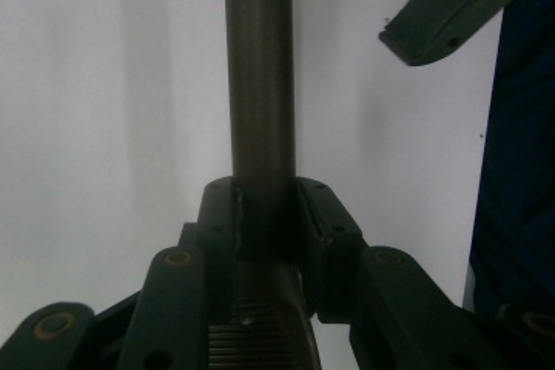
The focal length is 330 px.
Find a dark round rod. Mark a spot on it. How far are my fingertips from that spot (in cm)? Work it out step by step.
Where the fingertips would meet: pixel (263, 204), depth ≈ 11.2 cm
Dark round rod: pixel (258, 19), depth ≈ 7.4 cm
Forward = object depth − fingertip depth = 7.4 − 11.2 = -3.8 cm
Right of the fingertips ≈ -0.5 cm
Down from the fingertips ≈ -4.3 cm
Total distance = √(forward² + right² + down²) = √((-3.8)² + (-0.5)² + (-4.3)²) = 5.8 cm
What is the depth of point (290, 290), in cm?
8.1
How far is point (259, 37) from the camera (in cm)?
7.4
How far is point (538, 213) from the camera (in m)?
0.260
